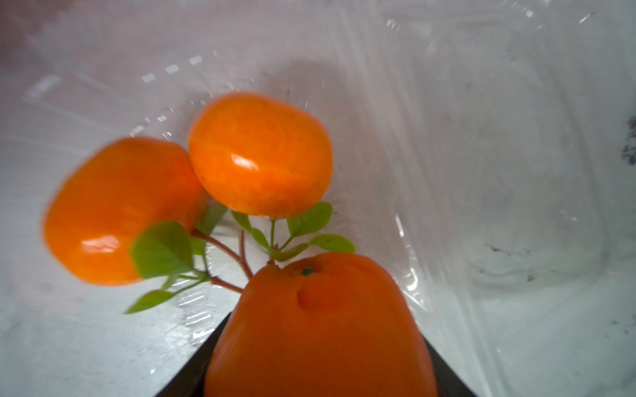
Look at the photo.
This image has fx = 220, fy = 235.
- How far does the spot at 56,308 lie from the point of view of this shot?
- It's about 138 millimetres away.
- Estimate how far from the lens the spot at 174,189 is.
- I'd say 97 millimetres.
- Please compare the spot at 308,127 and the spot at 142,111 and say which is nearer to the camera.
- The spot at 308,127 is in front.
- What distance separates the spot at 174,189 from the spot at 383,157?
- About 118 millimetres.
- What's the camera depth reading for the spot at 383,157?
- Roughly 145 millimetres.
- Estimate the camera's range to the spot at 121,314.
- Around 139 millimetres.
